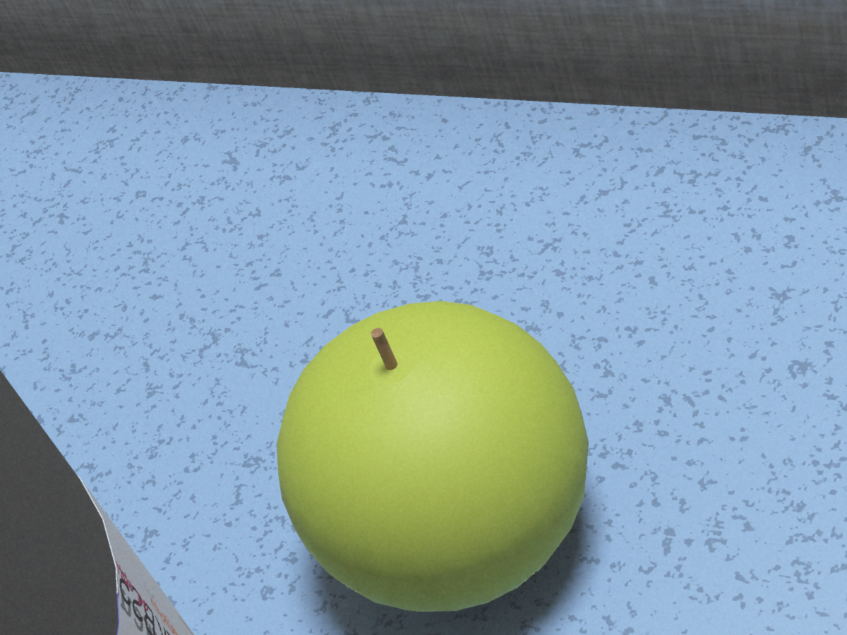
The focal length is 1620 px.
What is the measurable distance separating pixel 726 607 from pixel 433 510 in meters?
0.069

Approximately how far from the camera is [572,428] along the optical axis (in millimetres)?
330

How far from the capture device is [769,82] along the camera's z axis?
47.0 centimetres

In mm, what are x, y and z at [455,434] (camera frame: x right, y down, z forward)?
(6, 23, 313)

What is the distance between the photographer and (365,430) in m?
0.316

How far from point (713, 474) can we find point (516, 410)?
63 mm

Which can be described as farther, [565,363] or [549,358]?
[565,363]

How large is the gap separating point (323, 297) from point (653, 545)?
4.86 inches

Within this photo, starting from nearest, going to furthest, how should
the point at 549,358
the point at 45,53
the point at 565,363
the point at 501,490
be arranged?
the point at 501,490 → the point at 549,358 → the point at 565,363 → the point at 45,53

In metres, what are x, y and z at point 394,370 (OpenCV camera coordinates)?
(-0.006, 0.010, 0.322)

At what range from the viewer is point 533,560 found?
1.078 ft

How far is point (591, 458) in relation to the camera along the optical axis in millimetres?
371

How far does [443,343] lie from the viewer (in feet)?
1.065

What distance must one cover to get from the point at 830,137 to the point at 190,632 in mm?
259

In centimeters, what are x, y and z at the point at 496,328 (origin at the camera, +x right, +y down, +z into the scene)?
(1.5, 0.2, 33.2)

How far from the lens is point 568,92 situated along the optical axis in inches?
19.86

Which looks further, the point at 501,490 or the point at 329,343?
the point at 329,343

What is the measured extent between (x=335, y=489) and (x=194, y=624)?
0.073m

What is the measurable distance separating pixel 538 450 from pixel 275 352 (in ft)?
0.396

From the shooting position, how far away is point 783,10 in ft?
1.469

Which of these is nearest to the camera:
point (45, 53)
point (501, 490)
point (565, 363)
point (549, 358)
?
point (501, 490)

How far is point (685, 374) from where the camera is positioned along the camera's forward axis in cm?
37.9
